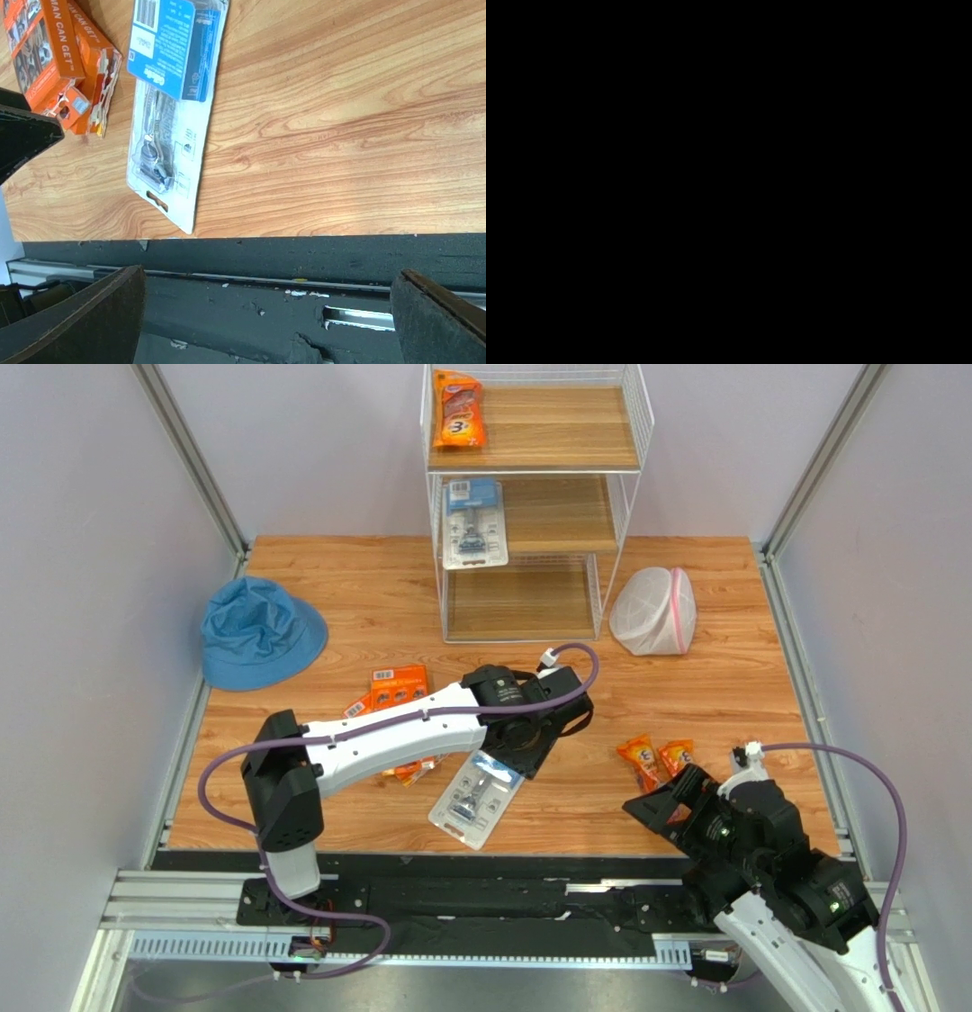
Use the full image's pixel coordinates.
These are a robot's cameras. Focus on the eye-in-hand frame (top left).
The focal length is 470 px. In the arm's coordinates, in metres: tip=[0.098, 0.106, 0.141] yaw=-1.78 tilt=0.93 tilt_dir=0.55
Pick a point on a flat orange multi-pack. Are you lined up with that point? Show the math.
Flat orange multi-pack: pixel (43, 37)
Spot straight below the gripper: (446, 201)
Error right in the image ≈ -0.357 m
Error up in the image ≈ 0.109 m
Image right, in the arm's axes = (cos(yaw), sin(yaw)) = (cos(-1.78), sin(-1.78)) = (-0.208, -0.978)
Image up, in the arm's axes = (-sin(yaw), cos(yaw)) = (0.978, -0.208)
Move = error right × image right + error up × image up = -0.357 × (-0.208, -0.978) + 0.109 × (0.978, -0.208) = (0.181, 0.326) m
Target = tip + move = (0.098, 0.106) + (0.181, 0.326) = (0.279, 0.432) m
Distance to move = √(0.181² + 0.326²) = 0.373 m
Lined up (within 0.02 m)? 0.373 ≥ 0.02, so no
